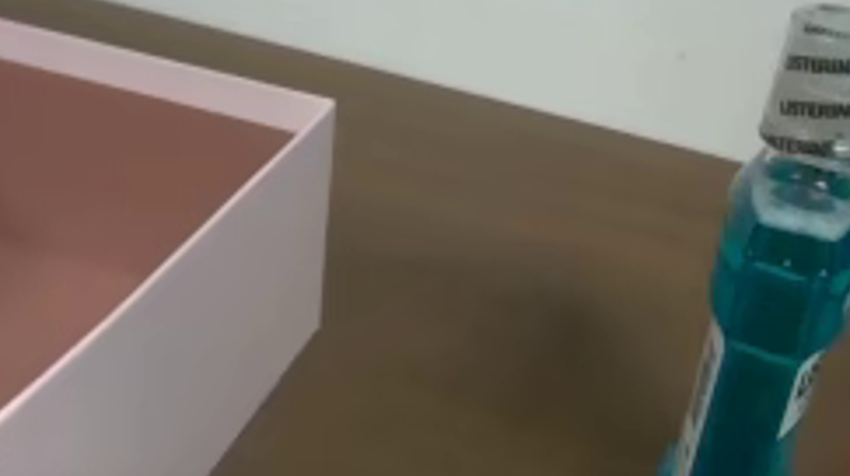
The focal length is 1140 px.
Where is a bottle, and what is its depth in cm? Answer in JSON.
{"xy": [802, 197], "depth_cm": 27.1}
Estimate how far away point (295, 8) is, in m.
0.658
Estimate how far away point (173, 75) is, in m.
0.386
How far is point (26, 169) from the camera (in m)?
0.418
